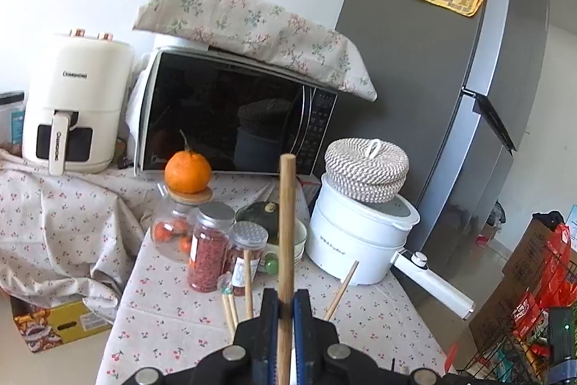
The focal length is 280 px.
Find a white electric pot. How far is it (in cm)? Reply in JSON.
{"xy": [348, 231], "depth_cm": 53.0}
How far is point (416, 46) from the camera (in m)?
0.613
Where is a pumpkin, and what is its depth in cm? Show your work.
Location: (186, 169)
Edges: (177, 192), (199, 154)
Size in pixels = √((199 - 177)² + (192 - 154)²) = 44 px
Real size ≈ 7.3 cm
Depth = focal length · real size / size in pixels = 280 · 7.3 / 44 = 46.5 cm
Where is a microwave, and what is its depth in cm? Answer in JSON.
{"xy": [242, 111], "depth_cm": 55.7}
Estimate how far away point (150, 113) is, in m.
0.443
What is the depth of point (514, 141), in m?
0.846
